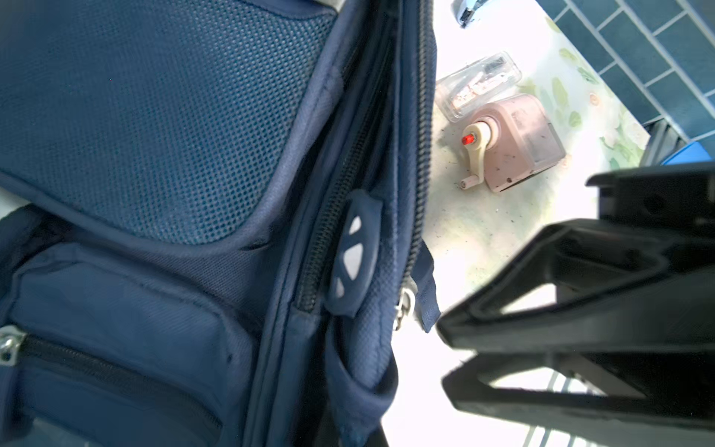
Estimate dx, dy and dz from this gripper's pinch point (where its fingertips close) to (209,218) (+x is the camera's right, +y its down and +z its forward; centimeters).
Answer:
(-4.5, -5.8, -1.1)

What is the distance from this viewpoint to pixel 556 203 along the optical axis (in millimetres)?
331

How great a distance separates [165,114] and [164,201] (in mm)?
31

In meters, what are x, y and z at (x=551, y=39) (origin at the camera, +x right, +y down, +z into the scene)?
(0.337, -0.315, 0.415)

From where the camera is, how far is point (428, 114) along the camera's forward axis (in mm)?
72

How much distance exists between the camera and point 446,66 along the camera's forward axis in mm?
323

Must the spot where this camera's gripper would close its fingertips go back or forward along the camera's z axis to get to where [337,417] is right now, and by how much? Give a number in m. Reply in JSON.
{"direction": "back", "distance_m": 0.028}

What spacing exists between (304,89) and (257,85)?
0.017 metres

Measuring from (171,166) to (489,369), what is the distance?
0.130m

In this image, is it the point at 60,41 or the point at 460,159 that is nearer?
the point at 60,41

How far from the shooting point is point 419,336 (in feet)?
0.774

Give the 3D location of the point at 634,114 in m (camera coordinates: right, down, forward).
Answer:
(0.536, -0.226, 0.471)

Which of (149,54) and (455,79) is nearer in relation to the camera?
(149,54)

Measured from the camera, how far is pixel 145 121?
0.301 ft

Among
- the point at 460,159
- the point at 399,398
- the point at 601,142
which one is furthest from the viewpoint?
the point at 601,142

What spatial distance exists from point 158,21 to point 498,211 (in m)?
0.325

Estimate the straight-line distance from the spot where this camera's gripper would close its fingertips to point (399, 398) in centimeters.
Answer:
15.3

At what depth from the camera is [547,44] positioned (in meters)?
0.408

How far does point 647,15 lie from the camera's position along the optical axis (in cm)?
40.3

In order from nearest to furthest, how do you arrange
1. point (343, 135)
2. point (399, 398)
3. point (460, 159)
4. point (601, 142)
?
point (343, 135) < point (399, 398) < point (460, 159) < point (601, 142)

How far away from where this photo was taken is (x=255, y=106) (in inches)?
3.36

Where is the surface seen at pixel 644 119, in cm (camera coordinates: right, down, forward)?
(54.9, -21.4, 46.6)

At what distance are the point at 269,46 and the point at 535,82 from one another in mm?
453

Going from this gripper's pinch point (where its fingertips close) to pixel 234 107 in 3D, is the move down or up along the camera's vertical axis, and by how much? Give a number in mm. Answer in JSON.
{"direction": "up", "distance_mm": 95}

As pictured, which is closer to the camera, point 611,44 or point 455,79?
point 455,79

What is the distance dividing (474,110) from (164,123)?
13.30 inches

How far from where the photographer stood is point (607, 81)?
1.535 ft
